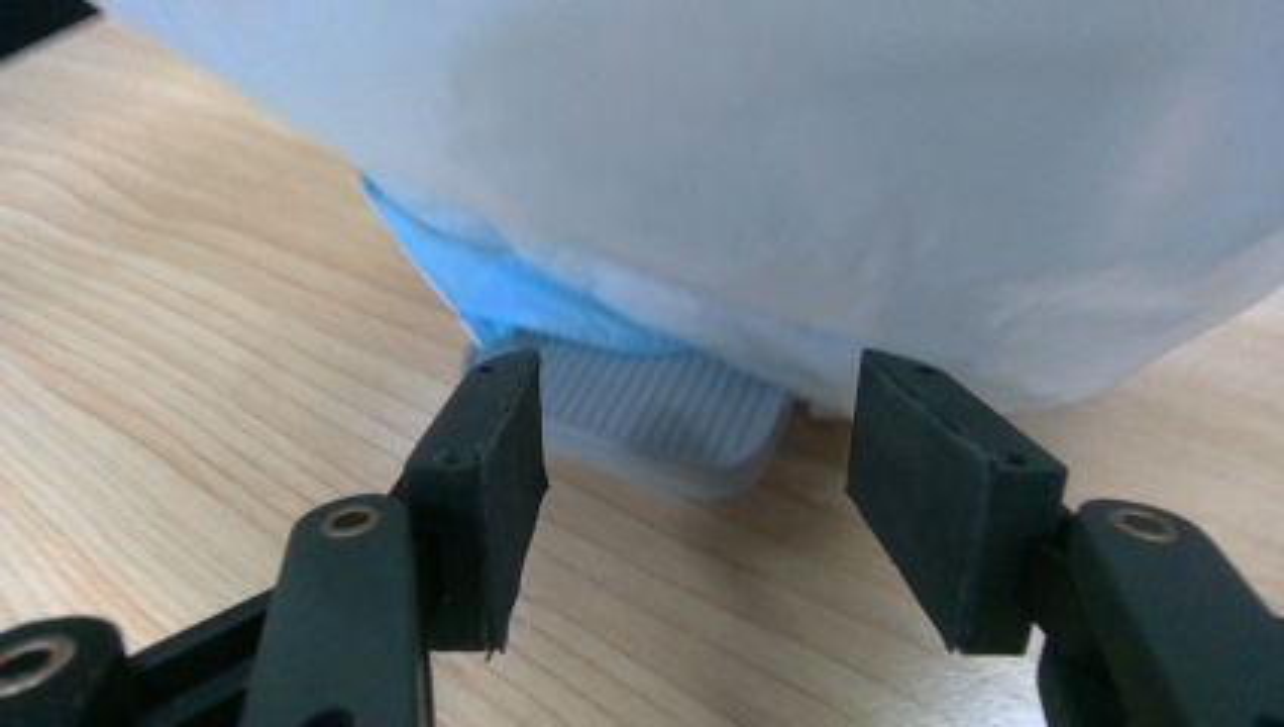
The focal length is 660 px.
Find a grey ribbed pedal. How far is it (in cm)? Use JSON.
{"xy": [670, 419], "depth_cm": 12.3}
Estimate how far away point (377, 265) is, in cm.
21.3
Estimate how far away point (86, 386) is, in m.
0.20
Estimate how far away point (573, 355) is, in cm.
13.4
